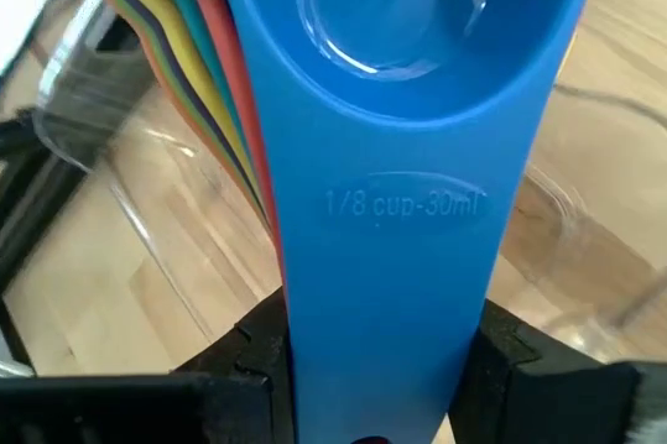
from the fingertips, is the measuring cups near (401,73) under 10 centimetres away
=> yep
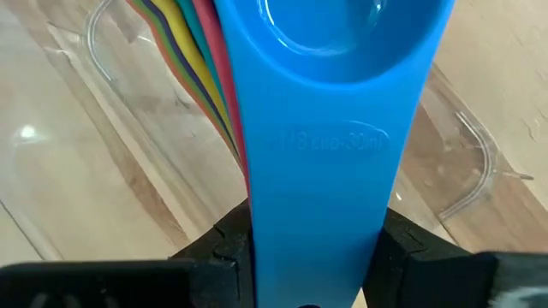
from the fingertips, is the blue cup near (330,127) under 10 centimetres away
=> yep
